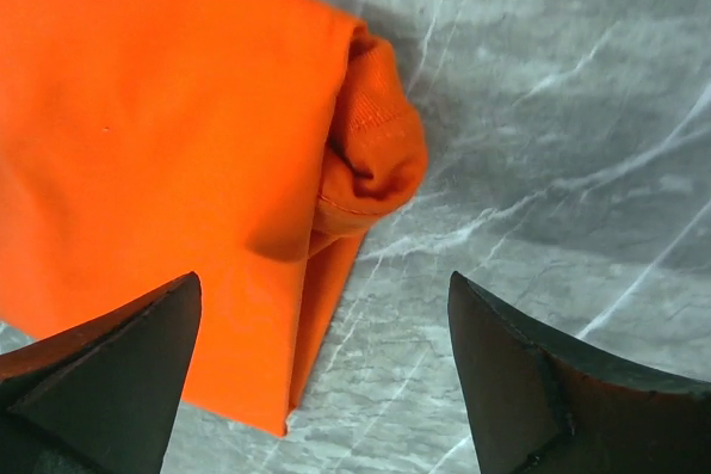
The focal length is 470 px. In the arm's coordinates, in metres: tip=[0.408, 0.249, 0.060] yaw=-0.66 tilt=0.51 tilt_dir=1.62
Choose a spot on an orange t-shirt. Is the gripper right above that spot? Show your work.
Orange t-shirt: pixel (128, 147)
Where the gripper would land: (359, 232)
Offset right in the picture ≈ -0.080 m
Offset up in the picture ≈ 0.033 m
Picture right, in the arm's axes = (cos(yaw), sin(yaw)) = (cos(-0.66), sin(-0.66)) = (0.790, -0.613)
Picture up, in the arm's axes = (-sin(yaw), cos(yaw)) = (0.613, 0.790)
Move = offset right × picture right + offset up × picture up = -0.080 × (0.790, -0.613) + 0.033 × (0.613, 0.790) = (-0.043, 0.075) m
Goal = tip + move = (0.408, 0.249) + (-0.043, 0.075) = (0.365, 0.324) m
Length of the move = √((-0.043)² + 0.075²) = 0.086 m
Lined up (within 0.02 m)? 0.086 ≥ 0.02, so no
